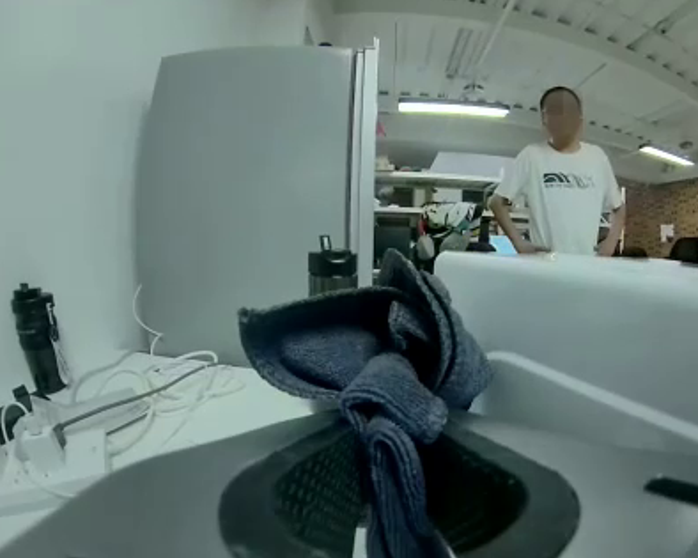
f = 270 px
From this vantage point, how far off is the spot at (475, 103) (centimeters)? The depth is 228cm.
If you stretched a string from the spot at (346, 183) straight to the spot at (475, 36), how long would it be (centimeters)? Just about 252cm.
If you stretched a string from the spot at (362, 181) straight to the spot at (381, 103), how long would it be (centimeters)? Best guess: 325cm.
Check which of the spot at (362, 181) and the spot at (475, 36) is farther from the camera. My answer is the spot at (475, 36).
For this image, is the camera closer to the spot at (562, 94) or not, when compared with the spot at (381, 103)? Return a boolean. True
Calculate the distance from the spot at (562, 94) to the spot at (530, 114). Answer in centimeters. That's roughly 268cm.
